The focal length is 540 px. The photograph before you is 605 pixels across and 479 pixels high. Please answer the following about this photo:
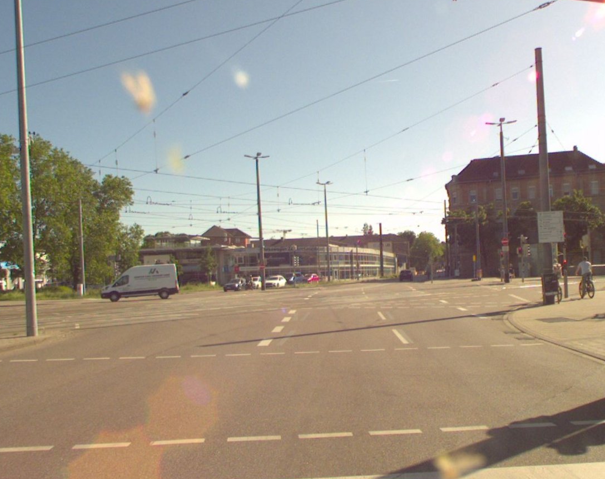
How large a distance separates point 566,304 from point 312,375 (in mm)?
15457

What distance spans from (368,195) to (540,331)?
16269mm

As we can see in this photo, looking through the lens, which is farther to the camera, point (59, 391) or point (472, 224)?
point (472, 224)

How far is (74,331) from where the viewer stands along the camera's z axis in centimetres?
1645

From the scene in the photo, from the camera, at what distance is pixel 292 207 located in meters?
33.1

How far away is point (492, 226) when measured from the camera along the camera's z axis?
78749 millimetres

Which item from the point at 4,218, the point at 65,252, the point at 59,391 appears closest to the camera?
the point at 59,391

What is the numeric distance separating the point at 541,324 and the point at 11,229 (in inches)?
2415

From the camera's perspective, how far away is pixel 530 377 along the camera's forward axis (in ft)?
24.8

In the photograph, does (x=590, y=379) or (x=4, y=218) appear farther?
(x=4, y=218)

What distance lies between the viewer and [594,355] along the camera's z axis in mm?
9493

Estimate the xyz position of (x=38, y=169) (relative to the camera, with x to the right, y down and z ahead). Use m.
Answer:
(-31.55, -8.09, 66.77)

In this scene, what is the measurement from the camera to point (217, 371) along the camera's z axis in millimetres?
8921

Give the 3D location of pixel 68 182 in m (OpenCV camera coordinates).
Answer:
(-29.97, -7.02, 71.38)

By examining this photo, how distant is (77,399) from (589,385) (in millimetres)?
6766

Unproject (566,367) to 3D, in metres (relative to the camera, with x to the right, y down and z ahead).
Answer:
(4.26, 2.04, 8.38)

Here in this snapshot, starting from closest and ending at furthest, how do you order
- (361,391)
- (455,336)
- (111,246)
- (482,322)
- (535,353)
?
(361,391) < (535,353) < (455,336) < (482,322) < (111,246)

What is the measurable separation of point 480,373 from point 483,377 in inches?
14.5

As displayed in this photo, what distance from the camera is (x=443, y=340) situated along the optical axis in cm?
1235

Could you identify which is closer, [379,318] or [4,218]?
[379,318]

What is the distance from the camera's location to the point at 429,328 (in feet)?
48.1

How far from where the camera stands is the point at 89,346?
41.9 feet

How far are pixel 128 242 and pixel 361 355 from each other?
7216 centimetres
